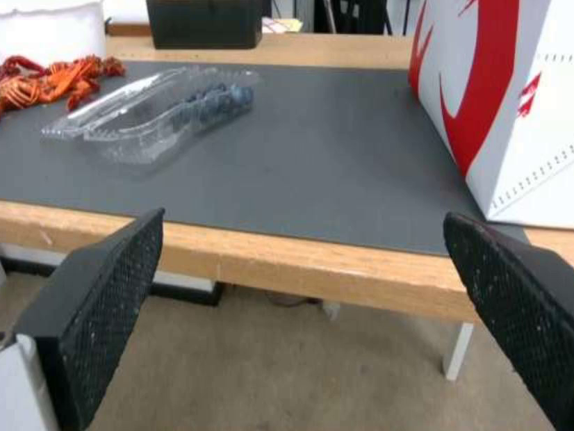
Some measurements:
- From where this photo was taken, how far away is the spot at pixel (456, 357) in cm? Roughly is fine. Just the number.
= 103
- From where this photo was taken, how far away is the spot at pixel (336, 336) in cm? Roughly is fine. Just the number.
= 115
- From where this photo was taken, how far away is the spot at pixel (423, 62) in cm? Roughly is fine. Just the number.
= 40
- From where this photo was taken, how far away is the spot at pixel (282, 161) in cm? Roughly is fine. Just the number.
= 34
- From where this photo was taken, how far away is the spot at pixel (394, 336) in cm? Roughly is fine. Just the number.
= 116
- From where this photo was taken, how far away is the spot at pixel (111, 428) in cm? Roughly is fine. Just the number.
= 94
